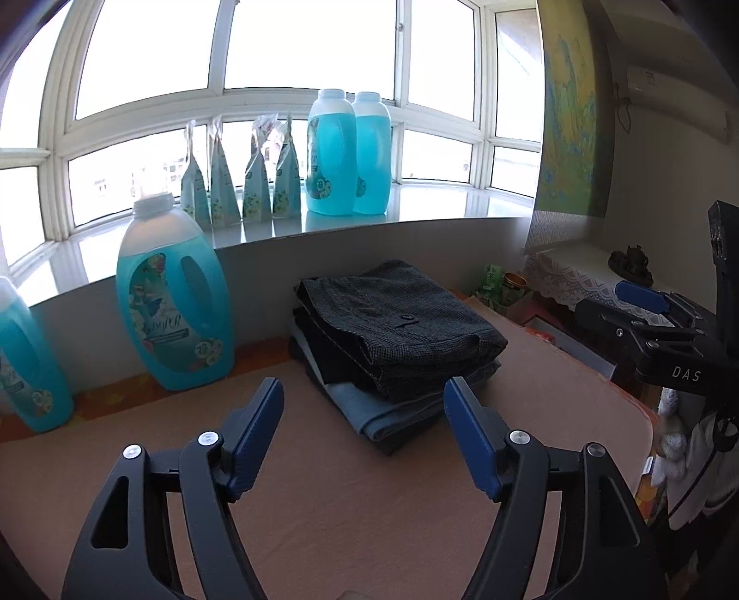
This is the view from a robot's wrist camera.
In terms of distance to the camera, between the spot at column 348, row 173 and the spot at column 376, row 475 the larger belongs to the spot at column 348, row 173.
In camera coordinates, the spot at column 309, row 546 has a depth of 19.1 cm.
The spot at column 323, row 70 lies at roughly 93.5 cm from the camera.
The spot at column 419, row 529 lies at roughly 21.1 cm from the camera.
